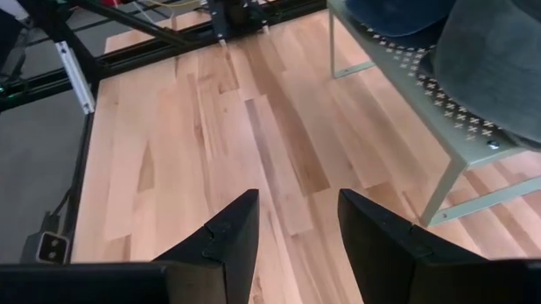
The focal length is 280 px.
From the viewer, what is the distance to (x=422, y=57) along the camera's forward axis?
1.047ft

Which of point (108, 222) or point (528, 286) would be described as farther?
point (108, 222)

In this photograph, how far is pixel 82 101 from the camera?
61.7 centimetres

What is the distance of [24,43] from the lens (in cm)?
278.1

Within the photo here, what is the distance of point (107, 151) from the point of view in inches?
21.30

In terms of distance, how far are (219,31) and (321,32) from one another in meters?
0.236

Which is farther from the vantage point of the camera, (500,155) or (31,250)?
(31,250)

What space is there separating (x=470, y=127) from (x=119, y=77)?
2.304 feet

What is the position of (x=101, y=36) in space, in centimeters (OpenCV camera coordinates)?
(-43.5, -29.7, 73.1)

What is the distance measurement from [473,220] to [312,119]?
27.4 centimetres

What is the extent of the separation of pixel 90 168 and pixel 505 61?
60.9cm

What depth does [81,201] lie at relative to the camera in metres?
0.485

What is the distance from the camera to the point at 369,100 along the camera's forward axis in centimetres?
49.6

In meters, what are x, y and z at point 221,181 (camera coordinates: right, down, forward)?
(-0.079, 0.047, 0.455)

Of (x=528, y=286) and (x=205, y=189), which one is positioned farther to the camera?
(x=205, y=189)

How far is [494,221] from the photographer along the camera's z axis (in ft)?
1.138

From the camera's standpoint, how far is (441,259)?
0.184 ft

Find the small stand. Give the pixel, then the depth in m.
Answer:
[428,98], 0.285 m
